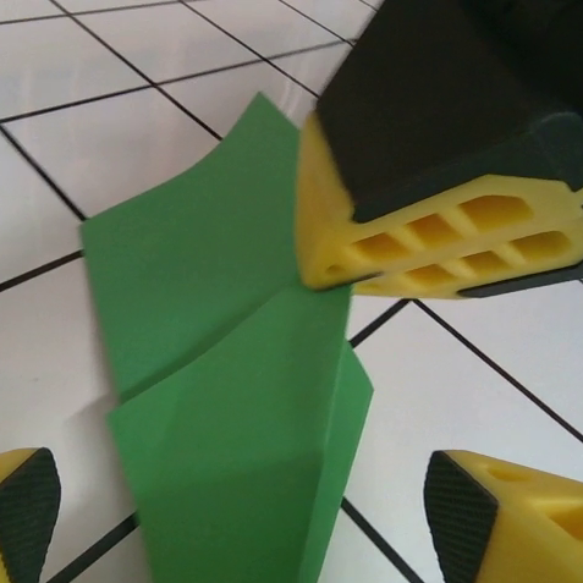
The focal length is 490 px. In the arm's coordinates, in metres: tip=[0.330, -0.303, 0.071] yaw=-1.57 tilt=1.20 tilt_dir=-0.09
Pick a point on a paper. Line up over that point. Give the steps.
Paper: at (226, 405)
Going straight down, the gripper lands at: (209, 530)
Gap right in the image ≈ 0.000 m
Gap up in the image ≈ 0.025 m
Image right, in the arm's axes = (cos(yaw), sin(yaw)) = (cos(-1.57), sin(-1.57)) = (0.001, -1.000)
Image up, in the arm's axes = (-sin(yaw), cos(yaw)) = (1.000, 0.001)
Move = gap right × image right + gap up × image up = 0.000 × (0.001, -1.000) + 0.025 × (1.000, 0.001) = (0.025, 0.000) m
New position = tip + move = (0.330, -0.303) + (0.025, 0.000) = (0.355, -0.303) m
Distance to move = √(0.025² + 0.000²) = 0.025 m
Lined up to begin with (within 0.02 m)? 0.025 ≥ 0.02, so no
